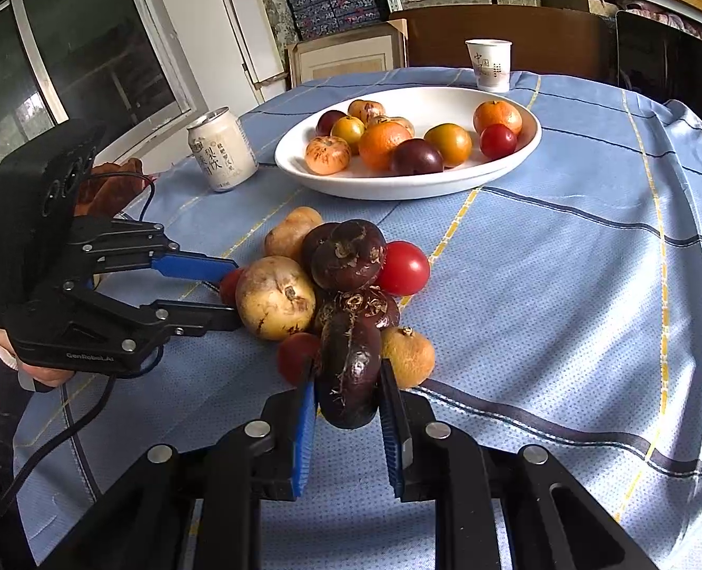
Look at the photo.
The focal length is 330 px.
Which is further off, the point at (460, 439) or the point at (199, 202)?
The point at (199, 202) is more distant.
Tell me which of the point at (276, 547) and the point at (143, 142) is more distant from the lens.
The point at (143, 142) lies farther out.
How long would a straight line from the point at (306, 55) to the point at (270, 443) be (m)?
Roughly 1.725 meters in a straight line.
Estimate the camera's range to the point at (378, 27). Measure in m.
About 1.075 meters from the camera.
